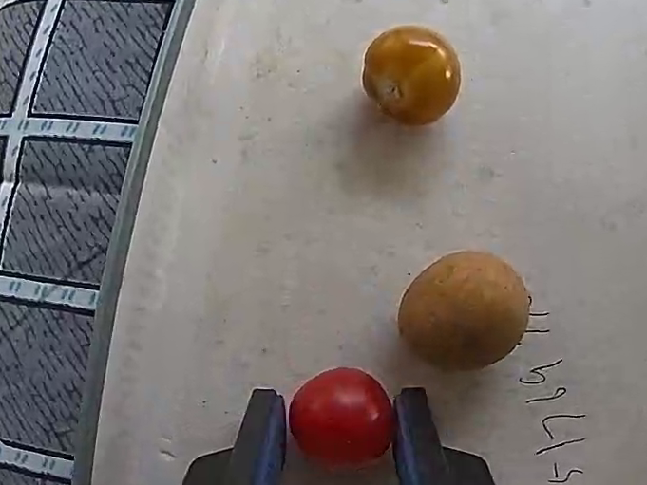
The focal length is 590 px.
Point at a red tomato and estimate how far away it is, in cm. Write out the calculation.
Location: (342, 419)
Endpoints: (297, 442), (387, 397)
Size in pixels = sqrt((387 - 297)**2 + (442 - 397)**2) = 101 px
True size ~ 2.0 cm
Distance from the camera = focal length * true size / size in pixels = 590 * 2.0 / 101 = 11.7 cm
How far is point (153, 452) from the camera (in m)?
0.124
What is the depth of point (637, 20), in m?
0.143
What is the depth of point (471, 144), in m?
0.136
